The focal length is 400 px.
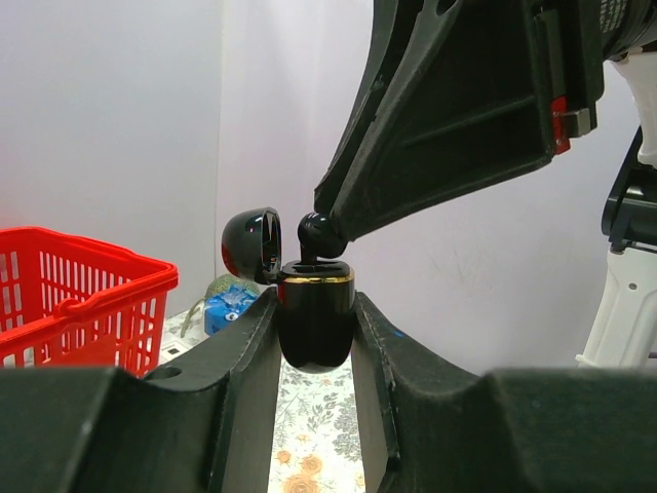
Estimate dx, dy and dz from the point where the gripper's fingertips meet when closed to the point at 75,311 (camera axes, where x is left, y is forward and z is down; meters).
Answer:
(0.229, 0.226, 0.040)

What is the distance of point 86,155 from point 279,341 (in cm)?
70.9

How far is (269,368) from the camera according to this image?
0.103 m

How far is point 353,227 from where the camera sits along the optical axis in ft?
0.443

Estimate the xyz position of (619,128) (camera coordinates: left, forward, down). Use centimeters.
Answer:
(-45.4, 60.3, -18.4)

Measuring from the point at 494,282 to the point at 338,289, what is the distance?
69.6cm

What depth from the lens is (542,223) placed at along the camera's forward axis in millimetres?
680

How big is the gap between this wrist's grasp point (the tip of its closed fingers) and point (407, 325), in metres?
0.723

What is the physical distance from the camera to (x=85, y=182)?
2.283 ft

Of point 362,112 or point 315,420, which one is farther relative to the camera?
point 315,420

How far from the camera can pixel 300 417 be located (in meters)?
0.616

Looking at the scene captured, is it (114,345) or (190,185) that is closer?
(114,345)

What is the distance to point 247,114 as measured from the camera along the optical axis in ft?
2.947

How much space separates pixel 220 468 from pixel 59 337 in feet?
1.296

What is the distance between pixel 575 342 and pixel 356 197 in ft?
2.413

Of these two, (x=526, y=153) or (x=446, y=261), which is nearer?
(x=526, y=153)

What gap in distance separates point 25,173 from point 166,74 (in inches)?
12.97

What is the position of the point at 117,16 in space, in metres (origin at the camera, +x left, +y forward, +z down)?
(0.348, 0.682, -0.400)

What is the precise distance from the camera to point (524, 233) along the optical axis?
698 mm

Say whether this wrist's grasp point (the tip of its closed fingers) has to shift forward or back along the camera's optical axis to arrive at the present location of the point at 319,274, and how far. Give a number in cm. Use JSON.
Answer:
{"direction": "back", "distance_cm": 2.9}

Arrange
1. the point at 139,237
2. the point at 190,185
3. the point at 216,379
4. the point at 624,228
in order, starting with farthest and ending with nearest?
1. the point at 190,185
2. the point at 139,237
3. the point at 624,228
4. the point at 216,379

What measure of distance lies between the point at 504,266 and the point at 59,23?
83.0cm

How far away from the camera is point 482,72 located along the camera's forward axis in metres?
0.140

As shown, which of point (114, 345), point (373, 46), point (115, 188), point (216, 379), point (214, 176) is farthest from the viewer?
point (214, 176)

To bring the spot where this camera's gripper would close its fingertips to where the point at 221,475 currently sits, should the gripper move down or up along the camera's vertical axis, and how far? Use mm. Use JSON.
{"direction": "down", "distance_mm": 18}

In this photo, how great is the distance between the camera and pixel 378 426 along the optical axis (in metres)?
0.071

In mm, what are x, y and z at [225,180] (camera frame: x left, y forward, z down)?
(229, 969, -168)
